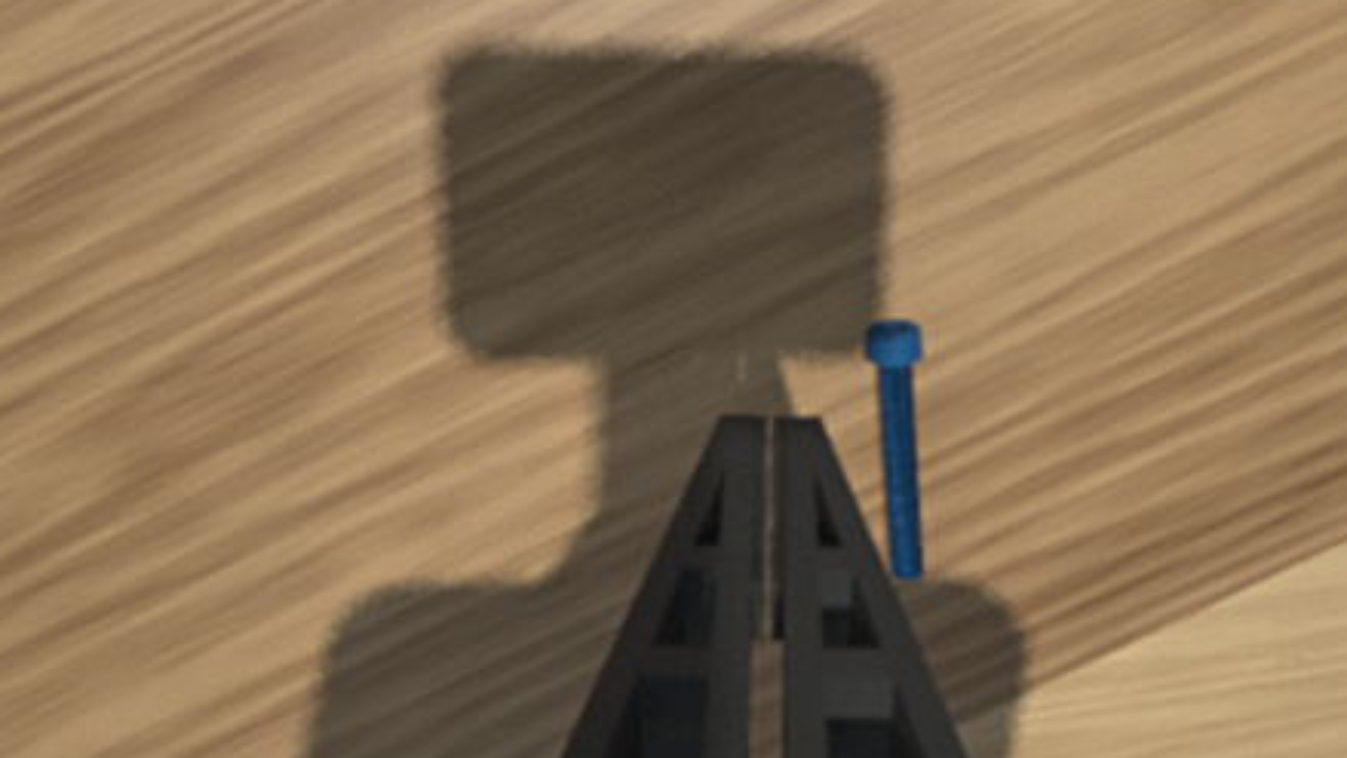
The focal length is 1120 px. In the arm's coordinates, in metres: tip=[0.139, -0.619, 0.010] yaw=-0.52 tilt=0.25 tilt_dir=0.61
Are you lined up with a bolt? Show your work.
Bolt: at (900, 440)
Where the gripper would land: (732, 288)
Offset right in the image ≈ 0.028 m
Offset up in the image ≈ -0.024 m
Image right, in the arm's axes = (cos(yaw), sin(yaw)) = (cos(-0.52), sin(-0.52)) = (0.868, -0.497)
Image up, in the arm's axes = (-sin(yaw), cos(yaw)) = (0.497, 0.868)
Move = offset right * image right + offset up * image up = 0.028 * (0.868, -0.497) + (-0.024) * (0.497, 0.868) = (0.012, -0.035) m
Goal = tip + move = (0.139, -0.619) + (0.012, -0.035) = (0.151, -0.654) m
Length of the move = sqrt(0.012^2 + (-0.035)^2) = 0.037 m
Lined up (within 0.02 m)? 0.037 >= 0.02, so no
